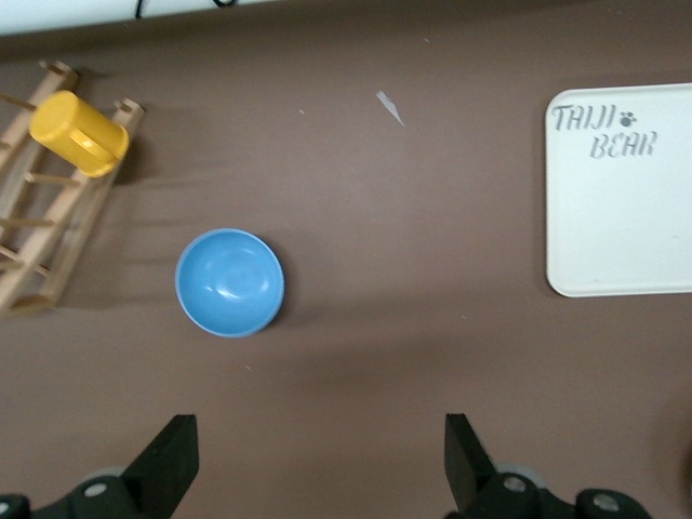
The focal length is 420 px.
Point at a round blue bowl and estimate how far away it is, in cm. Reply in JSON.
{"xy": [229, 276], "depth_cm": 55.2}
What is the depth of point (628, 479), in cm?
56.9
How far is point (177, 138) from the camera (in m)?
0.55
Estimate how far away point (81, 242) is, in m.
0.55
